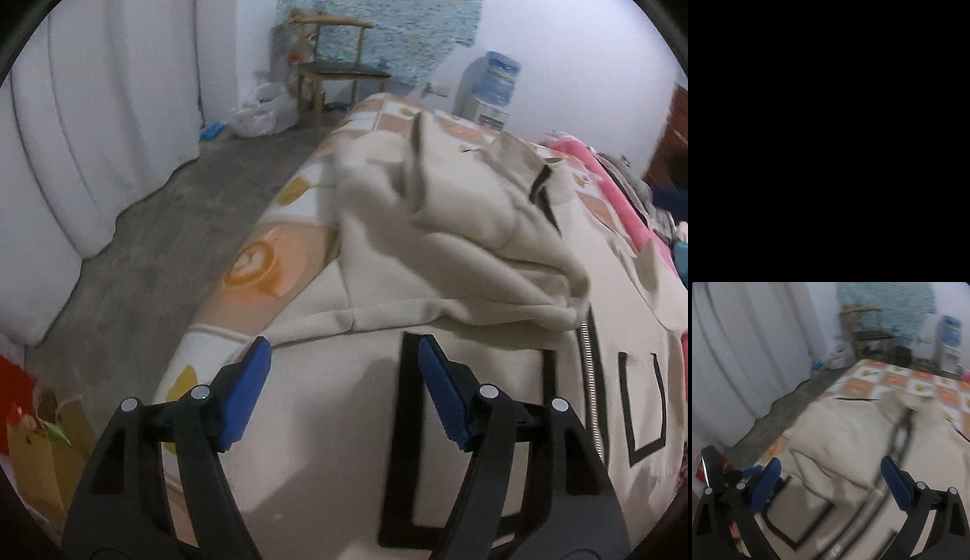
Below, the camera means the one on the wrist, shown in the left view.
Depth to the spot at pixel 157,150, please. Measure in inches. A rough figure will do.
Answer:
~36 inches
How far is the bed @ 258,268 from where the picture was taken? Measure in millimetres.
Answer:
~164 millimetres
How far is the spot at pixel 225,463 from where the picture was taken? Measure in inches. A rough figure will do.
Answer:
~4 inches
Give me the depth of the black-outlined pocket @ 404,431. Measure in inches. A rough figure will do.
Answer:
~4 inches
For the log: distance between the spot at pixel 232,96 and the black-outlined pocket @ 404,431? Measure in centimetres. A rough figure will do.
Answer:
~171 centimetres
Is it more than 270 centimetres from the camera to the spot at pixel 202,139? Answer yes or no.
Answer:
No
